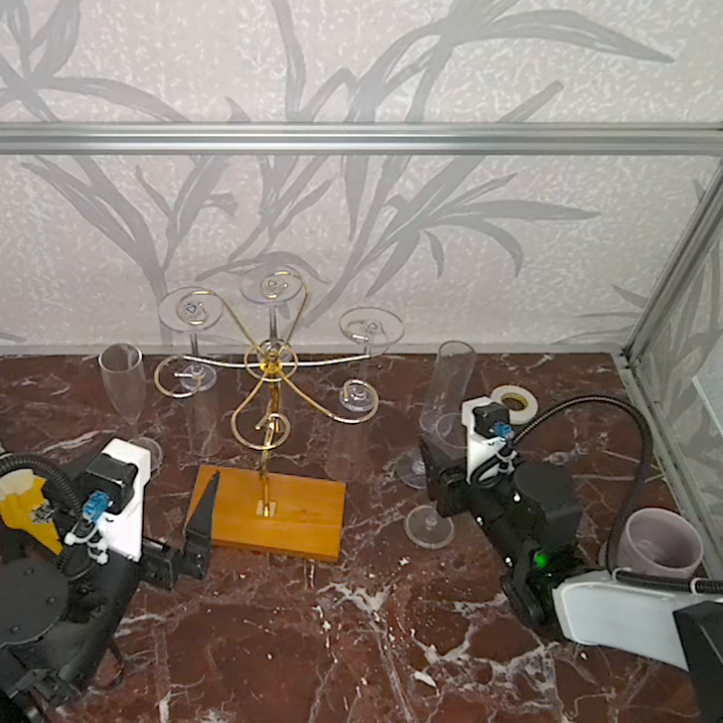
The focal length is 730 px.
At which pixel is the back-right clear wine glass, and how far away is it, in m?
(371, 329), 0.802 m
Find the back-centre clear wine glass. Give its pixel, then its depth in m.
(278, 288), 0.826 m
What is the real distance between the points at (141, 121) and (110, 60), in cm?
8.6
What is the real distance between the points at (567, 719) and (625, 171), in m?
0.74
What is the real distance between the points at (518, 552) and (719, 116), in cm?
67.3
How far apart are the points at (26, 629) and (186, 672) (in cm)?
48.2
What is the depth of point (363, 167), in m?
1.03
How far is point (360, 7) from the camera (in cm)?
86.8
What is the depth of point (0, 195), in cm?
105.3
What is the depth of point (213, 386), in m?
0.88
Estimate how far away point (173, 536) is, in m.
1.01
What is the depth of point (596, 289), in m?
1.20
